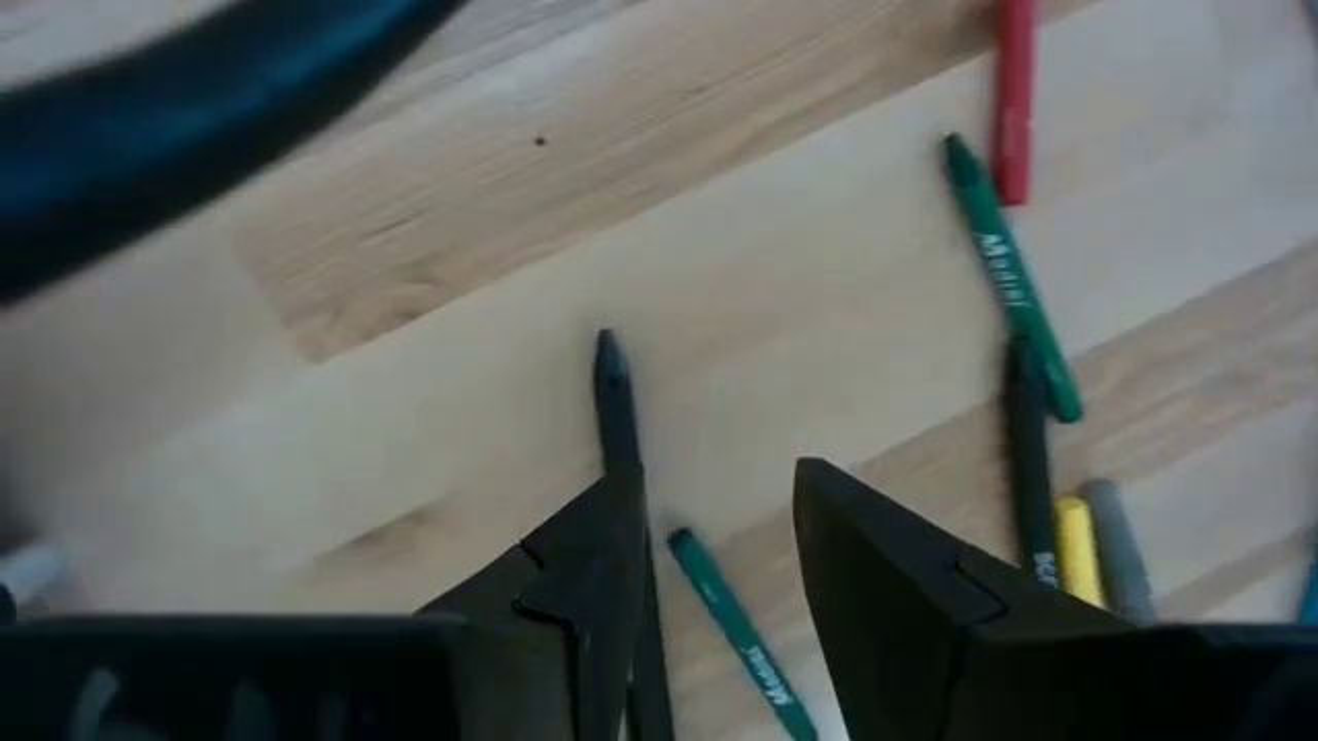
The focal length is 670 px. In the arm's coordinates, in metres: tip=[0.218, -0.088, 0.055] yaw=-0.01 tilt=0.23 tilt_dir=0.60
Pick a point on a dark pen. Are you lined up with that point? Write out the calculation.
Dark pen: pixel (612, 394)
Where the gripper would land: (654, 394)
Gap right in the picture ≈ -0.012 m
Gap up in the picture ≈ 0.002 m
Picture right, in the arm's axes = (cos(yaw), sin(yaw)) = (cos(-0.01), sin(-0.01)) = (1.000, -0.010)
Picture up, in the arm's axes = (-sin(yaw), cos(yaw)) = (0.010, 1.000)
Move = gap right * picture right + gap up * picture up = -0.012 * (1.000, -0.010) + 0.002 * (0.010, 1.000) = (-0.012, 0.002) m
Goal = tip + move = (0.218, -0.088) + (-0.012, 0.002) = (0.206, -0.086) m
Length of the move = sqrt((-0.012)^2 + 0.002^2) = 0.012 m
Lined up (within 0.02 m)? 0.012 < 0.02, so yes
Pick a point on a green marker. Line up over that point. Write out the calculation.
Green marker: pixel (723, 614)
Where the gripper would land: (654, 394)
Gap right in the picture ≈ 0.018 m
Gap up in the picture ≈ -0.063 m
Picture right, in the arm's axes = (cos(yaw), sin(yaw)) = (cos(-0.01), sin(-0.01)) = (1.000, -0.010)
Picture up, in the arm's axes = (-sin(yaw), cos(yaw)) = (0.010, 1.000)
Move = gap right * picture right + gap up * picture up = 0.018 * (1.000, -0.010) + (-0.063) * (0.010, 1.000) = (0.017, -0.063) m
Goal = tip + move = (0.218, -0.088) + (0.017, -0.063) = (0.235, -0.151) m
Length of the move = sqrt(0.017^2 + (-0.063)^2) = 0.065 m
Already lined up (within 0.02 m)? 0.065 >= 0.02, so no
